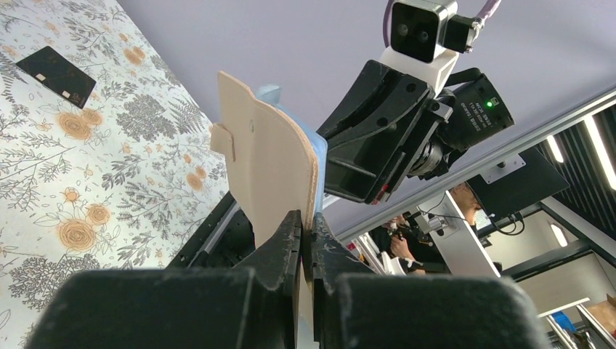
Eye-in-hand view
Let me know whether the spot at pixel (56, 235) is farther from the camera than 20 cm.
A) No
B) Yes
B)
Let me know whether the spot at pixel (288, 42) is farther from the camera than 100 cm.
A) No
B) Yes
A)
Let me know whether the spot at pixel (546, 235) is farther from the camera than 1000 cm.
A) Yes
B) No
B)
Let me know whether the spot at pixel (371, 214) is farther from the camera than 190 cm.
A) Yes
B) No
B)
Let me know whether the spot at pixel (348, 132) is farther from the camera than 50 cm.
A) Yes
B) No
B)
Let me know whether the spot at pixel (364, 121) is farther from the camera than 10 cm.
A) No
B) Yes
B)
